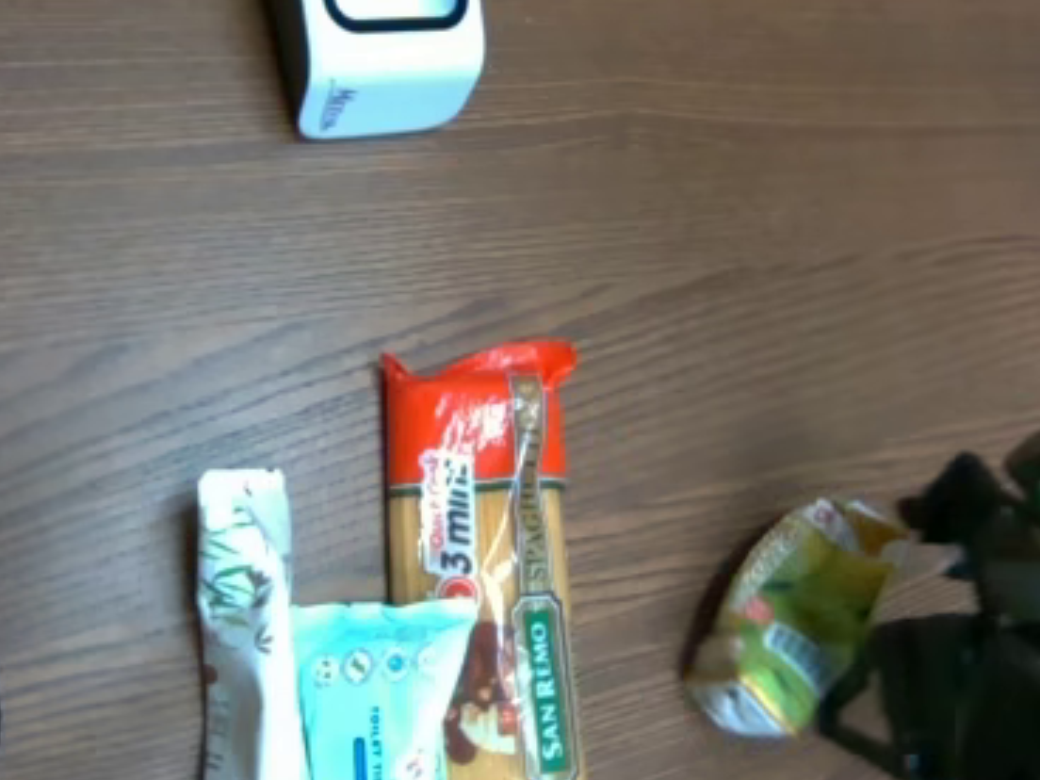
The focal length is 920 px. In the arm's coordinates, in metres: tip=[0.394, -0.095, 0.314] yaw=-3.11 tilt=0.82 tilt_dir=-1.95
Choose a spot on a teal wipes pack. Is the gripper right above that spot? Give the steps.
Teal wipes pack: at (380, 654)
Going straight down, the gripper lands at: (155, 634)
Offset right in the image: about 0.085 m
Offset up in the image: about -0.007 m
Image right, in the arm's axes = (cos(yaw), sin(yaw)) = (cos(-3.11), sin(-3.11)) = (-1.000, -0.032)
Image up, in the arm's axes = (-sin(yaw), cos(yaw)) = (0.032, -1.000)
Move = offset right * image right + offset up * image up = 0.085 * (-1.000, -0.032) + (-0.007) * (0.032, -1.000) = (-0.085, 0.004) m
New position = tip + move = (0.394, -0.095) + (-0.085, 0.004) = (0.309, -0.091) m
Distance to move = sqrt((-0.085)^2 + 0.004^2) = 0.085 m
Lined up (within 0.02 m)? 0.085 >= 0.02, so no
